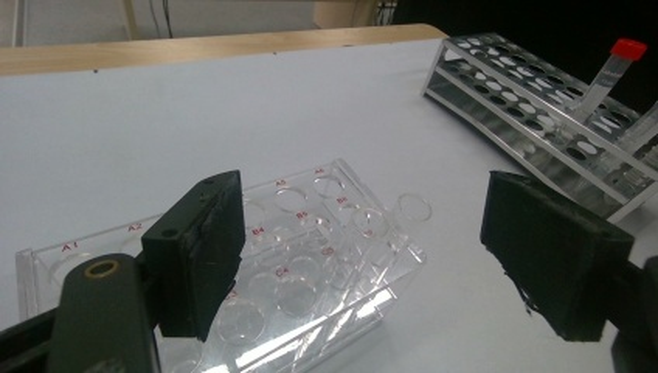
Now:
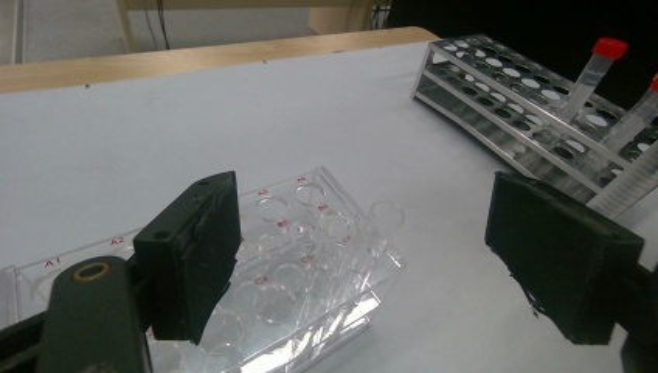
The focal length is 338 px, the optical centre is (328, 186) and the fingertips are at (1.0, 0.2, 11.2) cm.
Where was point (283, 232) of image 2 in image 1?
[301, 223]
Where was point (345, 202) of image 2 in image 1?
[364, 196]
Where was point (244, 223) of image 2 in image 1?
[256, 217]
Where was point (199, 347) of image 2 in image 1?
[216, 337]
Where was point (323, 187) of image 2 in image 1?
[341, 179]
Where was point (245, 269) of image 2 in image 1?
[261, 260]
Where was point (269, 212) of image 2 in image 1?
[287, 202]
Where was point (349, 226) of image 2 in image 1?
[370, 219]
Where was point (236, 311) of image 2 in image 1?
[254, 302]
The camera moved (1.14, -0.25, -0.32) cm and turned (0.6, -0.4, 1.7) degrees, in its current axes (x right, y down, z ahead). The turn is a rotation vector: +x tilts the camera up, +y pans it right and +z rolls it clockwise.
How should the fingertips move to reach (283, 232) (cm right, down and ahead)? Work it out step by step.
In image 1: (301, 223)
Lens distortion: small
With the camera's turn undone = (301, 223) rotated by (-0.6, 0.4, -1.7) degrees = (305, 227)
Shift in x = 305 − 283 = 22 px
Pixels from centre = 305 − 328 = -23 px
Depth = (focal length × move right − pixels from centre × move ahead) / shift = (338 × 1.14 − (-23) × (-0.32)) / 22 = (385.32 − 7.36) / 22 = 377.96 / 22 = 17.2 cm
Right of the camera = (x − centre x) × depth / focal length = (283 − 328) × 17.2 / 338 = -2.3 cm
Down from the camera = (y − centre y) × depth / focal length = (232 − 186) × 17.2 / 338 = 2.3 cm
Offset = (right, down, depth) − fingertips = (-2.3, 2.3, 17.2) − (1.0, 0.2, 11.2) = (-3.3, 2.1, 6.0) cm
Is that point where the fingertips would close? no
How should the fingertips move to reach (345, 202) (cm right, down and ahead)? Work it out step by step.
In image 1: (364, 196)
Lens distortion: small
With the camera's turn undone = (364, 196) rotated by (-0.6, 0.4, -1.7) degrees = (367, 198)
Shift in x = 367 − 345 = 22 px
Pixels from centre = 367 − 328 = 39 px
Depth = (focal length × move right − pixels from centre × move ahead) / shift = (338 × 1.14 − 39 × (-0.32)) / 22 = (385.32 − (-12.48)) / 22 = 397.8 / 22 = 18.1 cm
Right of the camera = (x − centre x) × depth / focal length = (345 − 328) × 18.1 / 338 = 0.9 cm
Down from the camera = (y − centre y) × depth / focal length = (202 − 186) × 18.1 / 338 = 0.9 cm
Offset = (right, down, depth) − fingertips = (0.9, 0.9, 18.1) − (1.0, 0.2, 11.2) = (-0.1, 0.7, 6.9) cm
Is that point where the fingertips would close? no
